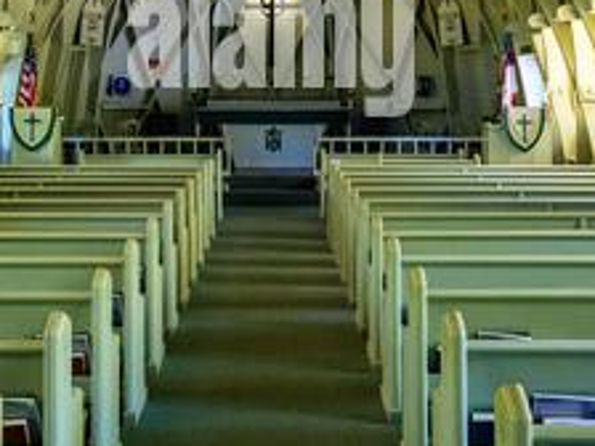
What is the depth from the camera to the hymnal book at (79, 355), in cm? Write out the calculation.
Opposite edges: (81, 332), (81, 377)
Actual size parallel to the image plane: about 23.9 cm
Size in the image = 377 - 332 = 45 px
Focal length: about 1110 px
Depth = focal length * actual size / size in the image = 1110 * 23.9 / 45 = 589.5 cm
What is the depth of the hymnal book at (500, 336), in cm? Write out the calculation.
Opposite edges: (470, 337), (532, 337)
Actual size parallel to the image plane: about 31.1 cm
Size in the image = 532 - 470 = 62 px
Depth = focal length * actual size / size in the image = 1110 * 31.1 / 62 = 556.8 cm
